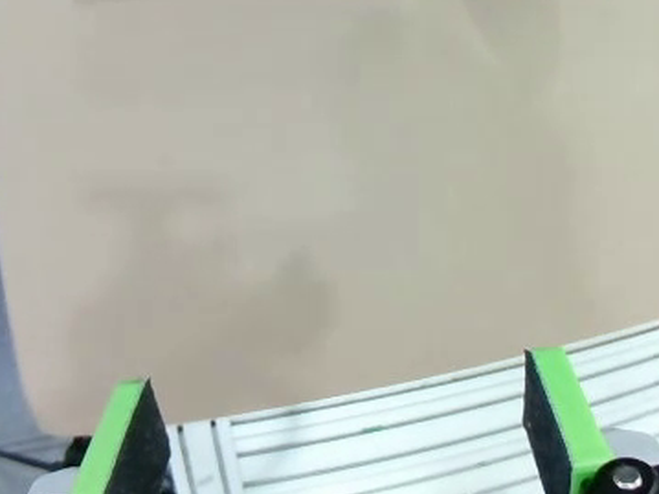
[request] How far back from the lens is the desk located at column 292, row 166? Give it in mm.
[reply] 435 millimetres.
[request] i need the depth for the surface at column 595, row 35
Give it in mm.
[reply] 463 millimetres.
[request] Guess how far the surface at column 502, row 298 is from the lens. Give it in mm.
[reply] 462 millimetres.
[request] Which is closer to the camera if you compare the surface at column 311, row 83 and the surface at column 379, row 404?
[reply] The surface at column 311, row 83.
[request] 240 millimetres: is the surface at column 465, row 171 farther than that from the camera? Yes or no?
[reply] Yes.
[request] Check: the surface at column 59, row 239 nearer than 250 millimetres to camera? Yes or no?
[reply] No.
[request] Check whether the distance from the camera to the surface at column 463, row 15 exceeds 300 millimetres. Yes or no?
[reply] Yes.
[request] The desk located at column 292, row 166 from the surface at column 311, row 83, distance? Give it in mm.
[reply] 57 millimetres.
